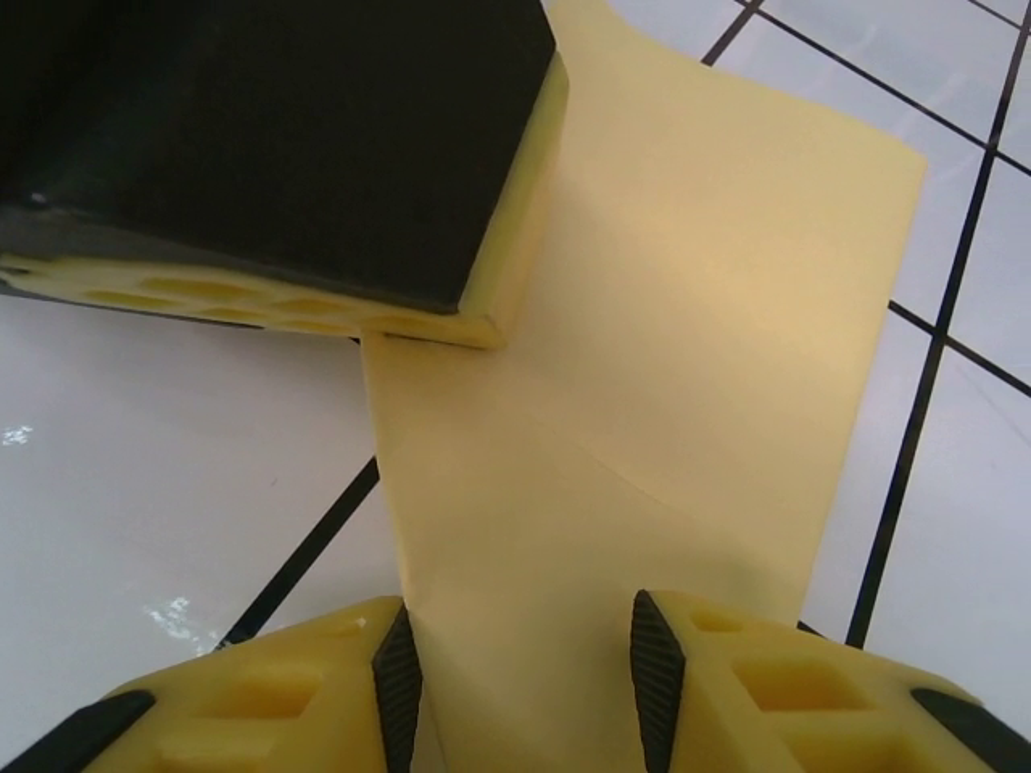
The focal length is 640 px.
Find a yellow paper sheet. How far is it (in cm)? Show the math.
Location: (653, 435)
Endpoints: (366, 340), (837, 477)
Span in the image = √((837 - 366)² + (477 - 340)²) = 491 px
Real span ≈ 10.9 cm
Distance from the camera = focal length × real span / span in the image = 640 × 10.9 / 491 = 14.2 cm
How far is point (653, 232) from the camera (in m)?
0.160
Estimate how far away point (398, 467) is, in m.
0.118
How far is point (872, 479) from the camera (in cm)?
14.8
